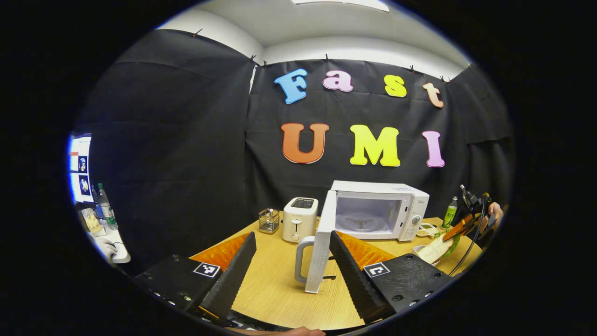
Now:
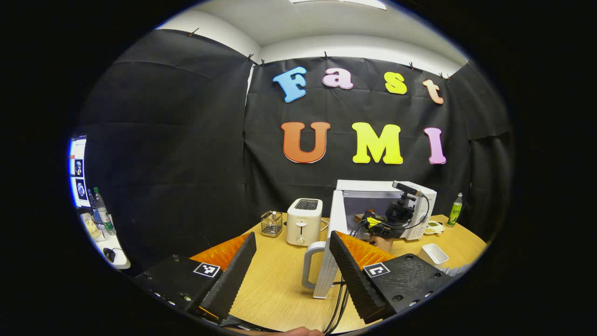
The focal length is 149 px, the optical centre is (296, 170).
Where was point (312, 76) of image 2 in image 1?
[313, 78]
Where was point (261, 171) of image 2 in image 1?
[260, 170]
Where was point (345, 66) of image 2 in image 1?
[346, 68]
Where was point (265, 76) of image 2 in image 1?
[267, 78]
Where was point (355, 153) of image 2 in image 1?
[353, 155]
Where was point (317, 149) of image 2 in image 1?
[316, 150]
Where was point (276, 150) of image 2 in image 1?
[276, 150]
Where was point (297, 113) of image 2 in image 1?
[297, 115]
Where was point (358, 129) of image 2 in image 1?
[357, 131]
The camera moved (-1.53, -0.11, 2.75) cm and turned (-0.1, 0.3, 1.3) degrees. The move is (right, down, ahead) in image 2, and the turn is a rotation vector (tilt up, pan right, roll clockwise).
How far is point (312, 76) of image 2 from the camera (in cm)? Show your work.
In image 1: (313, 78)
Lens distortion: too large to triangulate
Depth ≈ 91.6 cm
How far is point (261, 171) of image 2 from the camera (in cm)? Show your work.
In image 1: (260, 170)
Lens distortion: small
Without the rotation = (260, 170) rotated by (0.1, -0.3, -1.3) degrees = (259, 171)
Parallax in x = 259 - 261 = -2 px, too small to triangulate
Depth ≈ 98.5 cm
